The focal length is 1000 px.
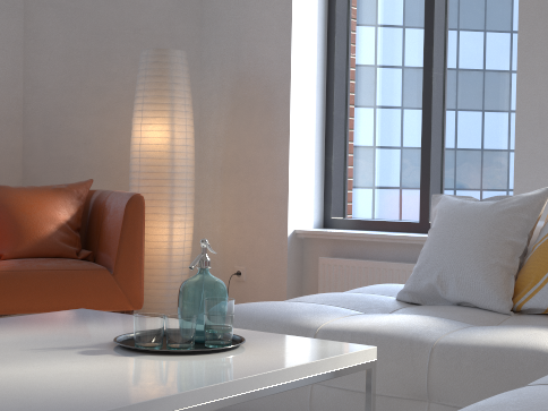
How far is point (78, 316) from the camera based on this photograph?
3.02 metres

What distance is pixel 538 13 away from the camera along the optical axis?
459 cm

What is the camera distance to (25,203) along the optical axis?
481cm

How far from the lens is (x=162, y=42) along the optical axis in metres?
5.79

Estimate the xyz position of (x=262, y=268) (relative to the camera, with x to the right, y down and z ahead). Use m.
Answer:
(-0.07, 0.35, 5.56)

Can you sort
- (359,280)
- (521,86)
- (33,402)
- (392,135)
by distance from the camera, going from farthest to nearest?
1. (392,135)
2. (359,280)
3. (521,86)
4. (33,402)

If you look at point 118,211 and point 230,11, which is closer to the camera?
point 118,211

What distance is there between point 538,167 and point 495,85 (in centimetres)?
77

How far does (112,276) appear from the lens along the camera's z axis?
458cm

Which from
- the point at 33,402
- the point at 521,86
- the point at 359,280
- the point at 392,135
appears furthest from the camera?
the point at 392,135

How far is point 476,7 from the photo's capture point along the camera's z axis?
17.3ft

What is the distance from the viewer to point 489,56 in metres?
5.24

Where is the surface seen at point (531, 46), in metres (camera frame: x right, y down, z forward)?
(1.19, -0.73, 4.61)

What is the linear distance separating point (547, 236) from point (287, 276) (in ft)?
7.41

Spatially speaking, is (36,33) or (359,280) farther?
(36,33)

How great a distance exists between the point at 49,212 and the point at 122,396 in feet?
9.94

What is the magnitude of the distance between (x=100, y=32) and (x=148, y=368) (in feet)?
12.6

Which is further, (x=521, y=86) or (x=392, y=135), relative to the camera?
(x=392, y=135)

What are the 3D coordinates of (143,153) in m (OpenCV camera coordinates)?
(-0.69, -0.27, 5.30)

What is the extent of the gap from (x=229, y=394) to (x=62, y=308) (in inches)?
101

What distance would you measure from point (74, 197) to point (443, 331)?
2.51 m

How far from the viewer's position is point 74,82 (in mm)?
5727

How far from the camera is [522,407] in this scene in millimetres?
1943
